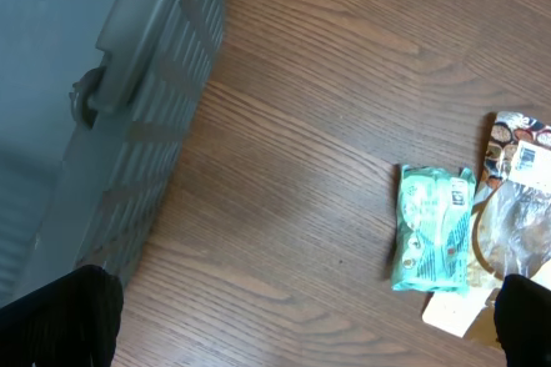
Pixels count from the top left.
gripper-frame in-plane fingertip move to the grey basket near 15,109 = left by 0.27 m and down by 0.06 m
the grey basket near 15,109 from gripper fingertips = 0.39 m
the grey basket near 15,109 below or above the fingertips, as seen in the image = above
